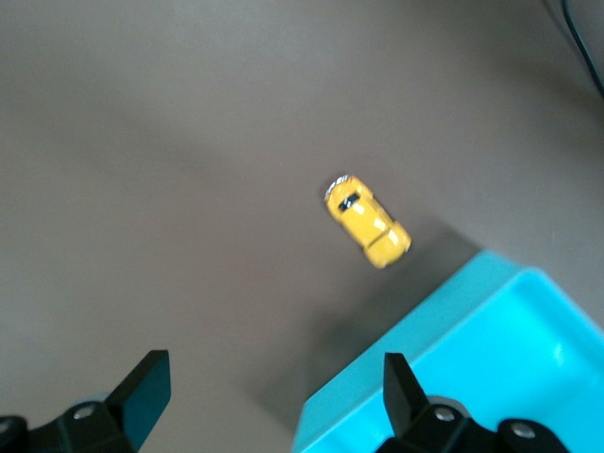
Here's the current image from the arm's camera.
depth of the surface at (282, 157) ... 16 inches
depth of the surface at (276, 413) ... 19 inches
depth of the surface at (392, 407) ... 5 inches
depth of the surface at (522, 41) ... 14 inches
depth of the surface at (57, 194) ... 17 inches
